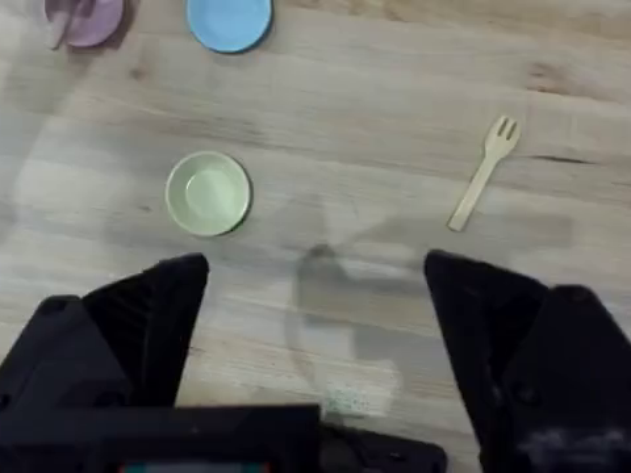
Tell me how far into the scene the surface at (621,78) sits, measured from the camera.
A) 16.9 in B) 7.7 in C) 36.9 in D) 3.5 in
A
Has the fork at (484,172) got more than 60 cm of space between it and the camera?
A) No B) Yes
A
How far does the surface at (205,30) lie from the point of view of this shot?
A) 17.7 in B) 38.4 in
A
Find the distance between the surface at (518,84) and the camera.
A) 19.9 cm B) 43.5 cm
B
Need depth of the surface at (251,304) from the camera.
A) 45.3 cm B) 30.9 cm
A
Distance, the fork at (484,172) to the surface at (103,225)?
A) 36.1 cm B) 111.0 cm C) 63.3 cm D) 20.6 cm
A
